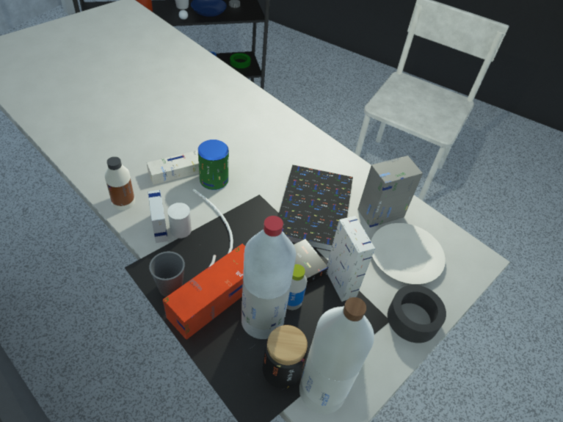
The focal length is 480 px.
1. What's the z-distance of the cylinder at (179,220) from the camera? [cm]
106.3
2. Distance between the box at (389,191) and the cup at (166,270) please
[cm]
52.1
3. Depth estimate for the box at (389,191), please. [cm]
109.2
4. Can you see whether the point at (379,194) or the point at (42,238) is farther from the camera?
point at (42,238)
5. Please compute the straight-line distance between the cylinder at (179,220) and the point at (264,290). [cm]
32.8
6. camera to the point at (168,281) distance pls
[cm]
94.4
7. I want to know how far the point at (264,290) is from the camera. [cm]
82.5
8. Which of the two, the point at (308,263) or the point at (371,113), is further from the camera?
point at (371,113)
